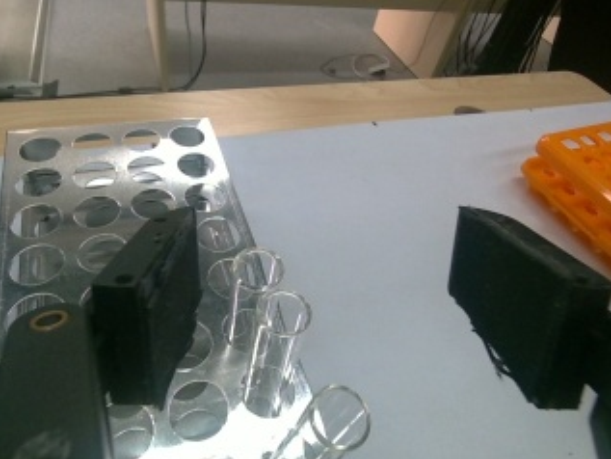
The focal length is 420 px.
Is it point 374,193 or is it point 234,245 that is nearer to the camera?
point 234,245

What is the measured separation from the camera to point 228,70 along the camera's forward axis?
5.617ft

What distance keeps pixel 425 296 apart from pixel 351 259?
0.05 meters

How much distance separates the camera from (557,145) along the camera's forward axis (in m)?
0.33

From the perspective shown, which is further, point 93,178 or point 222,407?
point 93,178

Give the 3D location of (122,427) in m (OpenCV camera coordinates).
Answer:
(-0.055, 0.059, 0.121)

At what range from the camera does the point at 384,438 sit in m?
0.21

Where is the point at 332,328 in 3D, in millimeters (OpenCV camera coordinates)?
(15, 58, 245)

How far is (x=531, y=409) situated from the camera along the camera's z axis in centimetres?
23.6

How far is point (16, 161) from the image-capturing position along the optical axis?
0.617 ft

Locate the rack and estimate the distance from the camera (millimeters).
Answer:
[68, 191], 180 millimeters

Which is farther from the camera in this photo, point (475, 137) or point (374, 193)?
point (475, 137)

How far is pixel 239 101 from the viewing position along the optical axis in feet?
1.37

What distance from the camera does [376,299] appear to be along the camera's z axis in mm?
265

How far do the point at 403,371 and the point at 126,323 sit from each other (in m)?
0.20

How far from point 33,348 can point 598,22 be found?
1520mm

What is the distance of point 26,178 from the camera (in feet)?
0.60

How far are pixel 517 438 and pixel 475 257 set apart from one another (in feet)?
0.59
